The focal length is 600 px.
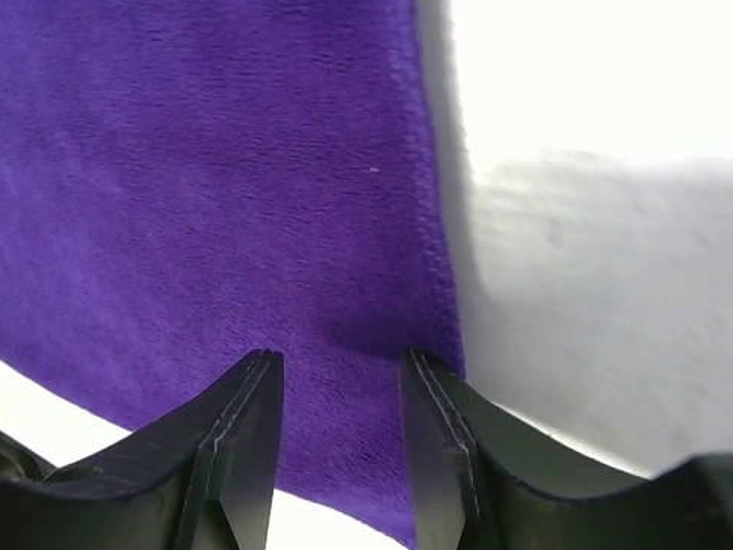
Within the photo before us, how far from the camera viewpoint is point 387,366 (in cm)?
15.1

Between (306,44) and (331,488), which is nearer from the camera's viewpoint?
(306,44)

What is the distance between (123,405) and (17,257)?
0.075 meters

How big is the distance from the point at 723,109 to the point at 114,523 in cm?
9.9

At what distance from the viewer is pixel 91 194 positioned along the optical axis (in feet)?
0.613

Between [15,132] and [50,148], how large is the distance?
1.9cm

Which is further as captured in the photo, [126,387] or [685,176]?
[126,387]

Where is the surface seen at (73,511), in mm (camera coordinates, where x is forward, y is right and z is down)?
(40, -20, 17)

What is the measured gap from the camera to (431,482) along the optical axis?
101mm

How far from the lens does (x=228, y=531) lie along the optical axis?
8.2 cm

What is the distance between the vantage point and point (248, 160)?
0.469ft

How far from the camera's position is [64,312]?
0.778 ft

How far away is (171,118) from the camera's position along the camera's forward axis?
151mm

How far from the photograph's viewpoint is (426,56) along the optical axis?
0.370 feet

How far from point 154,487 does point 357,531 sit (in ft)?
0.541

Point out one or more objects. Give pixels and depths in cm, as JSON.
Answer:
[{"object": "towel", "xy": [167, 147], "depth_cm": 15.7}]

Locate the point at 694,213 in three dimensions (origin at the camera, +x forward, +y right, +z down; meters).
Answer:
(0.102, 0.055, -0.010)
